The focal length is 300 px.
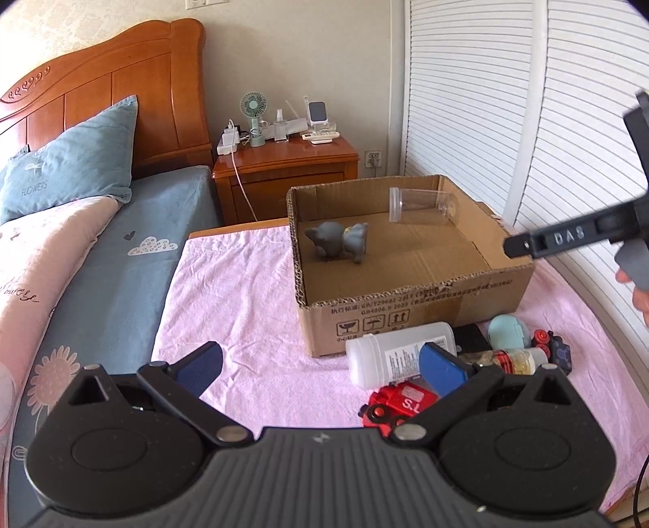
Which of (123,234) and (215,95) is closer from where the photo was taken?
(123,234)

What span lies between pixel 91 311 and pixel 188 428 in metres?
0.567

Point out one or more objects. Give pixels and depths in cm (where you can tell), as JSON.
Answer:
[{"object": "pink-clothed counter", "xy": [243, 293], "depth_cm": 36.4}, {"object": "red toy vehicle", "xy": [400, 406], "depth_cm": 21.6}, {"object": "white bottle", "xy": [390, 353], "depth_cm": 21.9}, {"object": "clear plastic cup", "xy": [422, 205]}]

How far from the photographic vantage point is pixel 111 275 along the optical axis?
532 millimetres

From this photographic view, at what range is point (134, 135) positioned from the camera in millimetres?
877

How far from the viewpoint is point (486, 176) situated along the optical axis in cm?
77.2

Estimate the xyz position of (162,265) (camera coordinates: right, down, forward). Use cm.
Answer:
(-32.3, -1.4, 55.8)

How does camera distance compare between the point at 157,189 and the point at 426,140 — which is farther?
the point at 426,140

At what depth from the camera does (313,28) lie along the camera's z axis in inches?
36.50

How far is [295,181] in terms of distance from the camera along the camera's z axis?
0.943 m

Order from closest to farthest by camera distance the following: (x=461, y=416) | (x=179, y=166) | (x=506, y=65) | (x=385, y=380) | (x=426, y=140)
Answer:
(x=461, y=416) → (x=385, y=380) → (x=506, y=65) → (x=179, y=166) → (x=426, y=140)

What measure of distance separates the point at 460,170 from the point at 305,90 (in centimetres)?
70.3

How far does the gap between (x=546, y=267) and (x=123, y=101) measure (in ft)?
4.281

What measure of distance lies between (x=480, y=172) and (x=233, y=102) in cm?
95.7

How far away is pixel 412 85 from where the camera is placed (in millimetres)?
1056

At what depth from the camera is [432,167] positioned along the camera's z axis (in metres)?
1.080

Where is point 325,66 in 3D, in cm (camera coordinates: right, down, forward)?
(2.2, -85.3, 104.2)

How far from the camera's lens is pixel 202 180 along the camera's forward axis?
87.8cm
